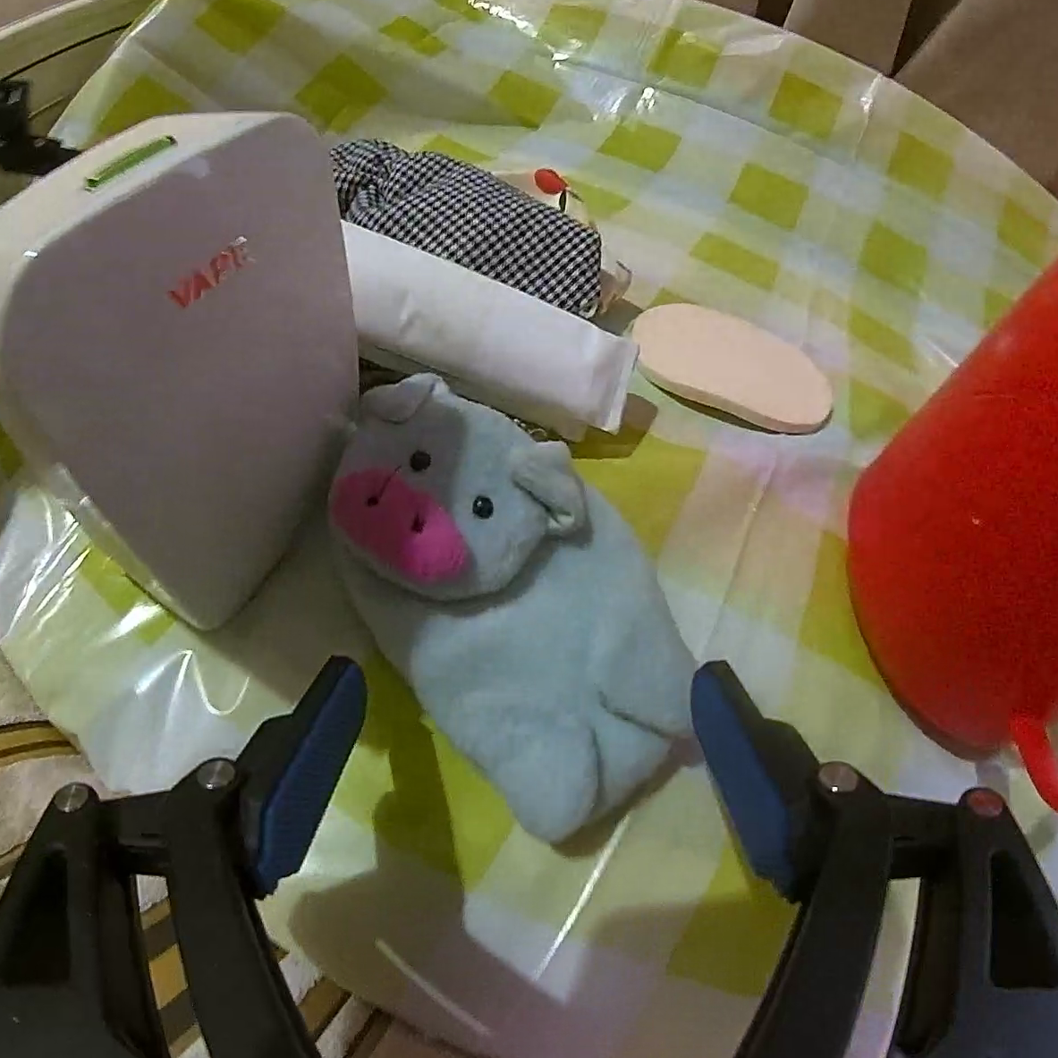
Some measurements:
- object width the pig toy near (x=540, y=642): 7 centimeters
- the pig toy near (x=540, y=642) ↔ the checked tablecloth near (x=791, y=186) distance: 42 centimeters
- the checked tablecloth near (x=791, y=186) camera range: 34 centimeters
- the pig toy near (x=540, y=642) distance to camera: 13 centimeters
